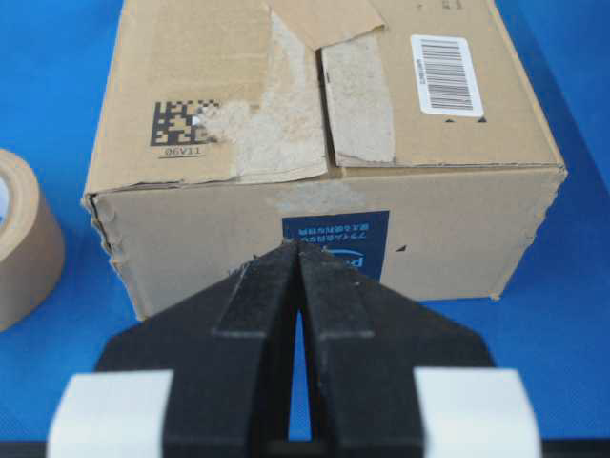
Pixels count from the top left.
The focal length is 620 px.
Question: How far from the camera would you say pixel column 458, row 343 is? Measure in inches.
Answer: Estimated at 3.1 inches.

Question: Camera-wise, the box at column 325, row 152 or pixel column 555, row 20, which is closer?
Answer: The box at column 325, row 152 is closer.

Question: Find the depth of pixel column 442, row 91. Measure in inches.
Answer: I'd say 11.6 inches.

